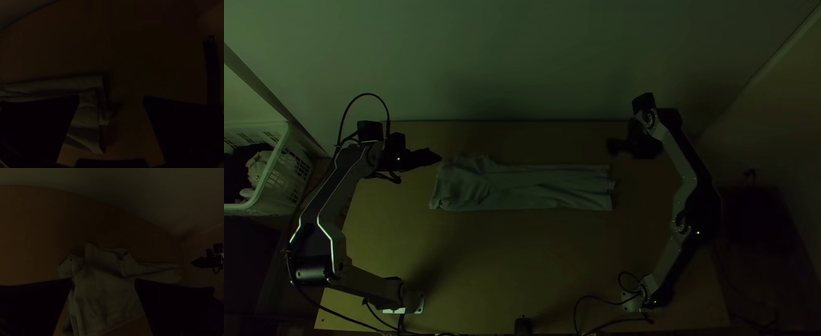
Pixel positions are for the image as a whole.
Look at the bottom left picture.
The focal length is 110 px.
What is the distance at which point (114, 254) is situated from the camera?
0.294 meters

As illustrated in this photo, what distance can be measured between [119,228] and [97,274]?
0.641 feet

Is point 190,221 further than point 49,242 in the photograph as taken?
Yes

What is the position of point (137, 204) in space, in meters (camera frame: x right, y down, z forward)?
(0.114, -0.207, 0.434)

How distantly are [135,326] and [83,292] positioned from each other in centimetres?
21.1

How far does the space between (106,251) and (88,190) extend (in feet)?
0.743

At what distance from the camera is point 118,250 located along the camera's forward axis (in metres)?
0.313

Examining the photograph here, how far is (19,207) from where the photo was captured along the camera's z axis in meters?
0.185

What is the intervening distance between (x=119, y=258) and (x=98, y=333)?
0.678 ft

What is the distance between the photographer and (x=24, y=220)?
0.189 metres

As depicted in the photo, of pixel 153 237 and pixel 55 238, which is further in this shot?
pixel 153 237

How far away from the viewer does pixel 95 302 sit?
218mm

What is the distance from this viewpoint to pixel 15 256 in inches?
6.22

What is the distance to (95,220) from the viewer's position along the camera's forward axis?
32.0cm

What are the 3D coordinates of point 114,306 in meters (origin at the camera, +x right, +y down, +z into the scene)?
(0.008, 0.139, 0.250)

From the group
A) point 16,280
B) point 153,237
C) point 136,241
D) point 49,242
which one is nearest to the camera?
point 16,280

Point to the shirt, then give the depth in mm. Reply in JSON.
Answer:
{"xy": [101, 299], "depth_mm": 231}

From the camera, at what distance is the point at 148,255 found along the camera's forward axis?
0.419m
